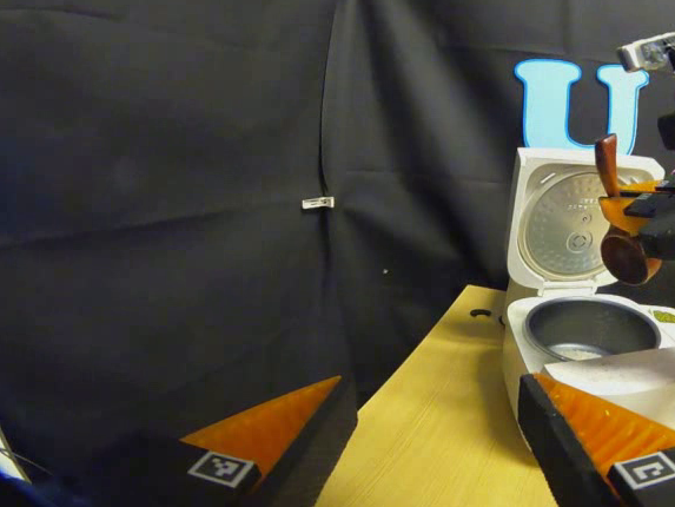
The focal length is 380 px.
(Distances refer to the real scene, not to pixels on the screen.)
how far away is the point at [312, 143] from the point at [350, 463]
Roughly 829 millimetres in a straight line.
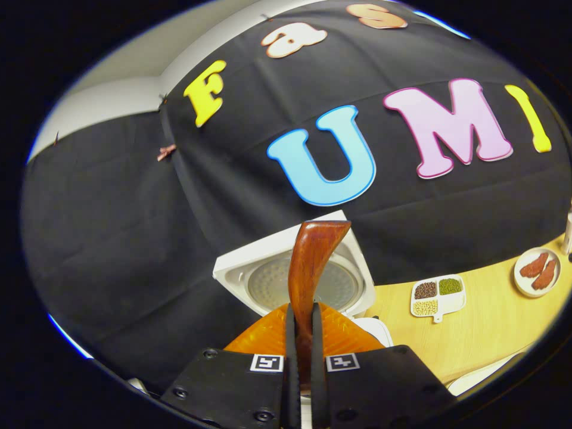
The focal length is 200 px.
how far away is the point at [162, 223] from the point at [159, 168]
Roughly 312 millimetres in a straight line.
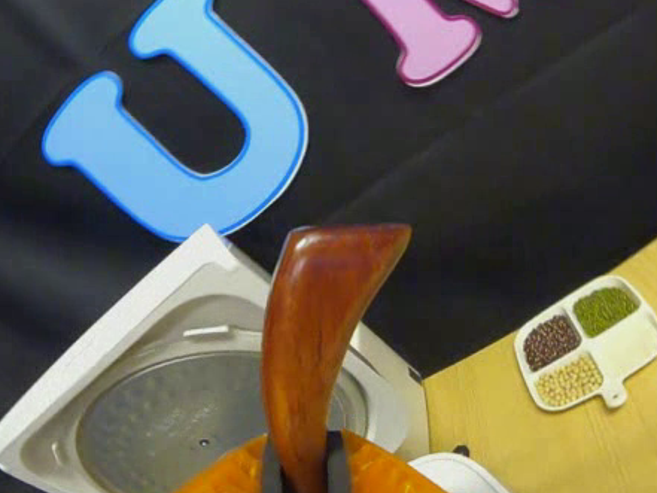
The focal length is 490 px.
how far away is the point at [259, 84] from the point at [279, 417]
Roughly 510 millimetres in a straight line.
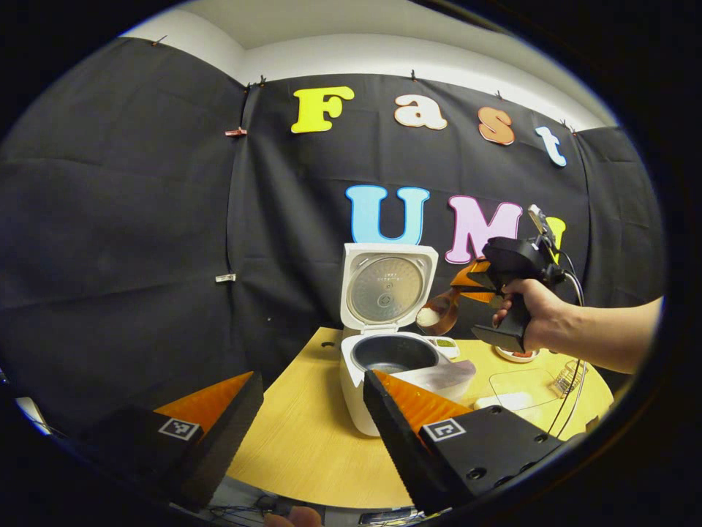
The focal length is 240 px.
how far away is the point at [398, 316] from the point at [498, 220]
Roughly 655 millimetres in a straight line.
